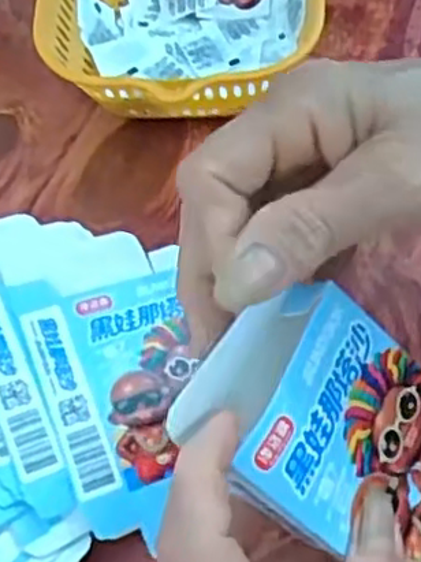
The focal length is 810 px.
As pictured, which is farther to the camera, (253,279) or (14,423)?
(14,423)

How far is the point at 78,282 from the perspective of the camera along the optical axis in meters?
0.373

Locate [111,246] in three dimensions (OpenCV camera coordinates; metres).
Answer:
(-0.047, -0.017, 0.394)

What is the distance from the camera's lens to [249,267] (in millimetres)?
223

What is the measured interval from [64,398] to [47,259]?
0.070 meters

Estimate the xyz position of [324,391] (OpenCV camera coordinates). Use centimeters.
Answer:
(3.4, 3.3, 24.6)

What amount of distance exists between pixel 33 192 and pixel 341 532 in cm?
24.9

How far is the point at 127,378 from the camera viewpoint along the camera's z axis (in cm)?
35.3

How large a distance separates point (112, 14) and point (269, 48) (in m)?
0.095

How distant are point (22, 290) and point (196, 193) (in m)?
0.157

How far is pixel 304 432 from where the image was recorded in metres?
0.239

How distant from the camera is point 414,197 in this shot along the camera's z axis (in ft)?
0.725

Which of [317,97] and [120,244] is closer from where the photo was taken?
[317,97]

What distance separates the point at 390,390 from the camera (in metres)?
0.260

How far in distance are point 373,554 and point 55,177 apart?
26.2cm

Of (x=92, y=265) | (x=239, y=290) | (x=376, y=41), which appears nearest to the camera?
(x=239, y=290)

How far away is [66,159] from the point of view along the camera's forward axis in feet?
1.400

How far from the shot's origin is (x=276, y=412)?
0.235 metres

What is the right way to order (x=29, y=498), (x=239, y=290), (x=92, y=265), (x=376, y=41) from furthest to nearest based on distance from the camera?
(x=376, y=41)
(x=92, y=265)
(x=29, y=498)
(x=239, y=290)

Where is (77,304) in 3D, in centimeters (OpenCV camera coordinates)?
(-5.8, 1.0, 36.7)

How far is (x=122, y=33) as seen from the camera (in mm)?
442

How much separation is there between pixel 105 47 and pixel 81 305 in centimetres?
14.7
